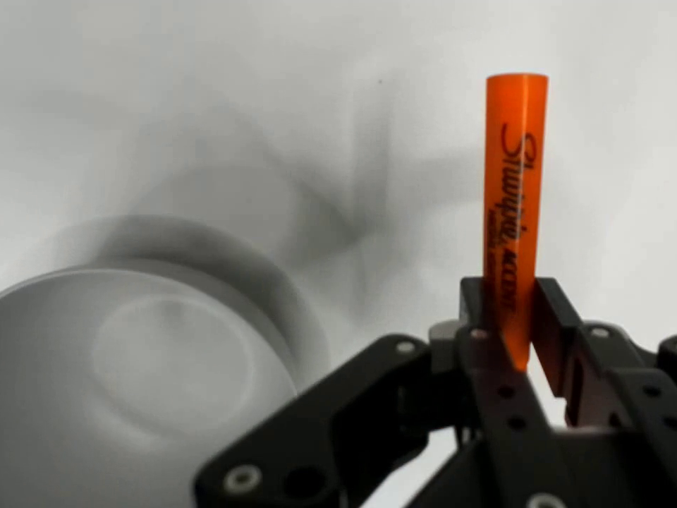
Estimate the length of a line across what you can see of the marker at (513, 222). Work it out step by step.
True size ≈ 1.6 cm
Edge pixels: (484, 222), (538, 223)
Size in pixels = √((538 − 484)² + (223 − 222)²) = 54 px
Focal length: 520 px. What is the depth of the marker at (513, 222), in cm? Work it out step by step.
Depth = focal length × true size ÷ size in pixels = 520 × 1.6 ÷ 54 = 15.4 cm
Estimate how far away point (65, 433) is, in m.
0.286
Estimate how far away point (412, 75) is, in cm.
27.2
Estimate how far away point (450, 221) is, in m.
0.300
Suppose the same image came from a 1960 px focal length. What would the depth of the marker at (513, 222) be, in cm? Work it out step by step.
Depth = focal length × true size ÷ size in pixels = 1960 × 1.6 ÷ 54 = 58.1 cm
